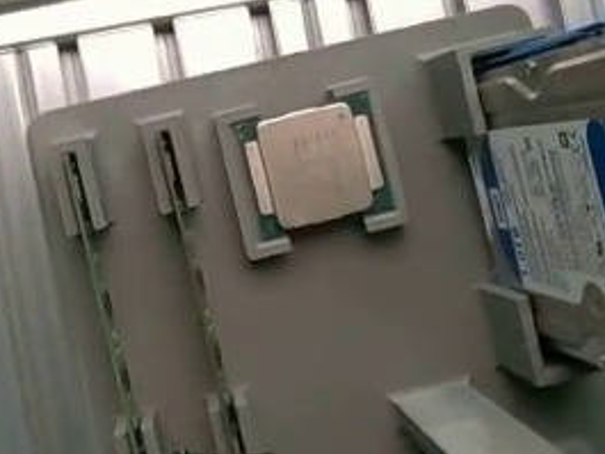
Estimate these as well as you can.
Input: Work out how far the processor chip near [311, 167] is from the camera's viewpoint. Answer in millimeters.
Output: 349 mm
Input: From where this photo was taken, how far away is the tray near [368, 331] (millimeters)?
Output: 370 mm
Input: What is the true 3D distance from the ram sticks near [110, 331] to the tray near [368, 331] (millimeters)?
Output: 103 mm
